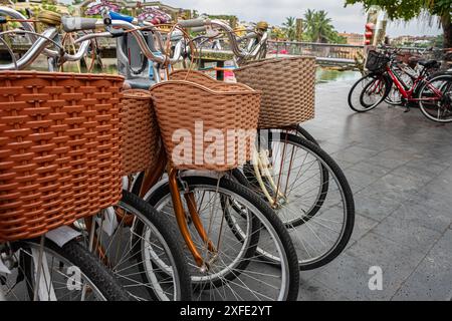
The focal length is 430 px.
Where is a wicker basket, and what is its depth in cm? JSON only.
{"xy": [204, 118], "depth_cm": 134.2}
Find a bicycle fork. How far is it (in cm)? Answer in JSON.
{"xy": [184, 221], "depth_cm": 156.1}
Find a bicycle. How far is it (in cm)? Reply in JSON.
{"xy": [198, 214], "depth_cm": 165.8}
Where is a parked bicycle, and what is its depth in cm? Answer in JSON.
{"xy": [291, 161], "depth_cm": 199.9}
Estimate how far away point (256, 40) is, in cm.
193.7
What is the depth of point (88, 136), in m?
1.104
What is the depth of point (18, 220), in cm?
101.8
